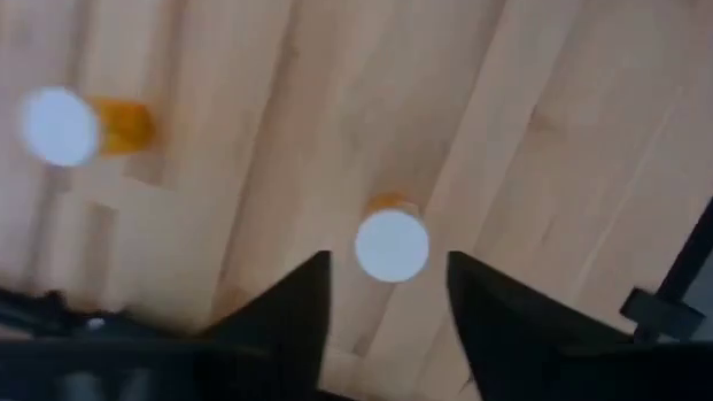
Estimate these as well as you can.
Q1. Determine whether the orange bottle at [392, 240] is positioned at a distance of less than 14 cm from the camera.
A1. No

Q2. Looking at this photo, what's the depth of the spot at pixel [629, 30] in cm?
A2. 25.0 cm

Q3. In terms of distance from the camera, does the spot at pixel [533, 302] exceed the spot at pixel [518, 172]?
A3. No

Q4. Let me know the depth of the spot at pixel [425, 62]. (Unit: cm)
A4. 26.2 cm

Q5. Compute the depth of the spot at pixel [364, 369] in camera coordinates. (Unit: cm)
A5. 32.0 cm

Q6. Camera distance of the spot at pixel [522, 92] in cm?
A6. 26.3 cm

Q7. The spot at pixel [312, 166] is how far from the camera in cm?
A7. 28.3 cm

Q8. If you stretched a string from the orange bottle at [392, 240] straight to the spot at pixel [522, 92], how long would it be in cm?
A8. 14.6 cm

